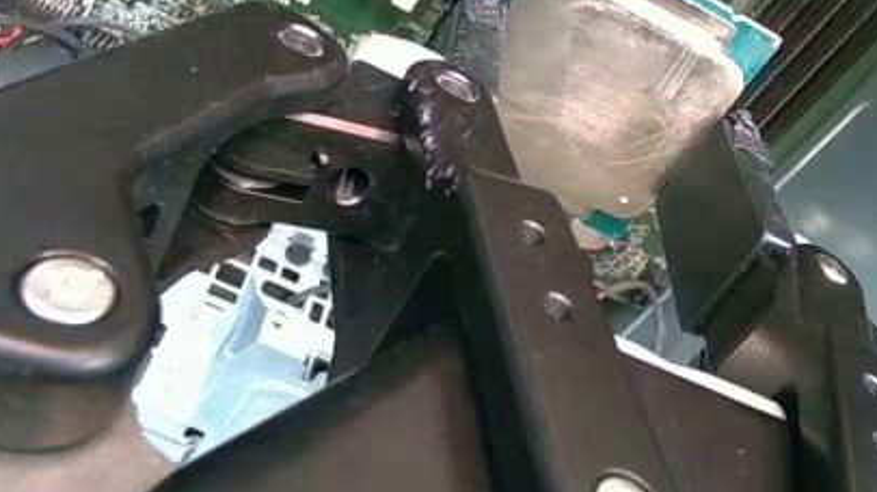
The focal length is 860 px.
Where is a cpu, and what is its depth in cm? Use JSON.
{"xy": [610, 76], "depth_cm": 14.3}
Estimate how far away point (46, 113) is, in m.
0.07
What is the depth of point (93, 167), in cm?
7.0
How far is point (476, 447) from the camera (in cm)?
6.9
